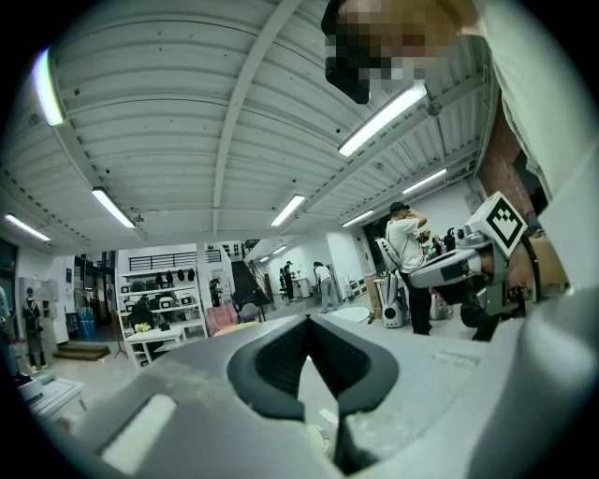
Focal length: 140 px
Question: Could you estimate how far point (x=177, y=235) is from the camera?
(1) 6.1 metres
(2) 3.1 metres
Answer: 2

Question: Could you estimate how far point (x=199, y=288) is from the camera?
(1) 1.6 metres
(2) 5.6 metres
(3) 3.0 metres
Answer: 3

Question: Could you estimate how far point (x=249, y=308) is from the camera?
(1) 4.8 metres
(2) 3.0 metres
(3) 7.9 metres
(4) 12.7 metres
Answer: 2

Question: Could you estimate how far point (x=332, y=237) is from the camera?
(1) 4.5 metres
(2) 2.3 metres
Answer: 1

